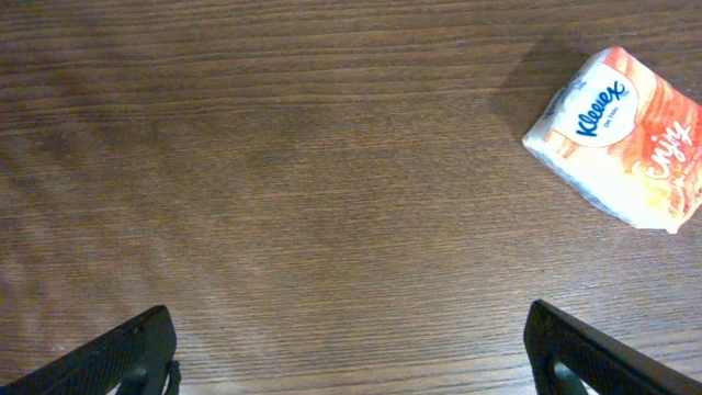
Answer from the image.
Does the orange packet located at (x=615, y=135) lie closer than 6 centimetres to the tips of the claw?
no
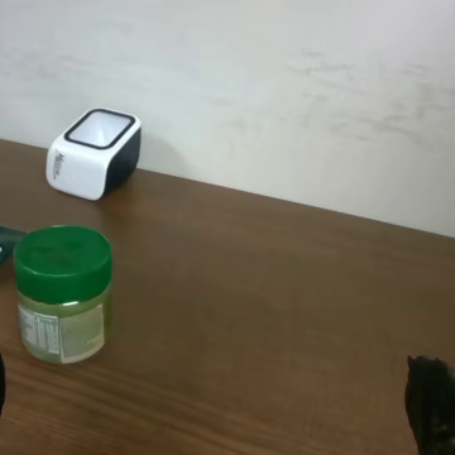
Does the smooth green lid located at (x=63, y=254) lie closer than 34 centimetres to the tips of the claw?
yes
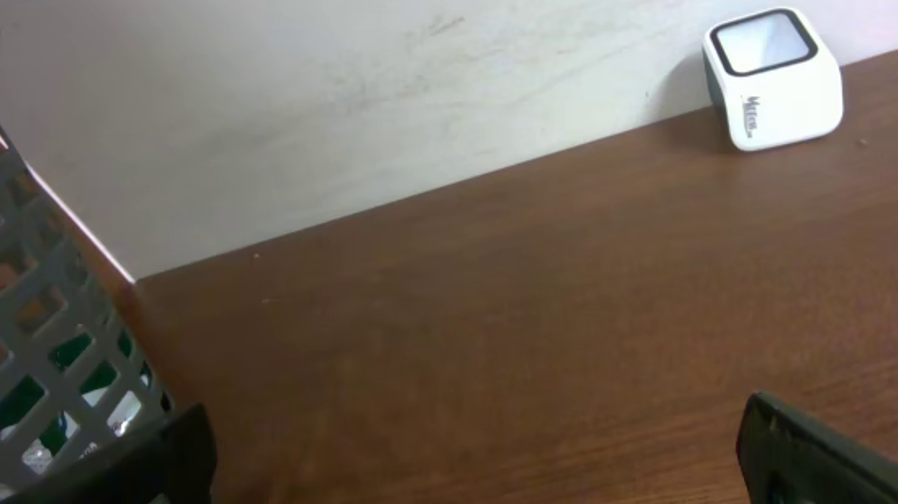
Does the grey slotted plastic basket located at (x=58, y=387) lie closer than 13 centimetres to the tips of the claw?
no
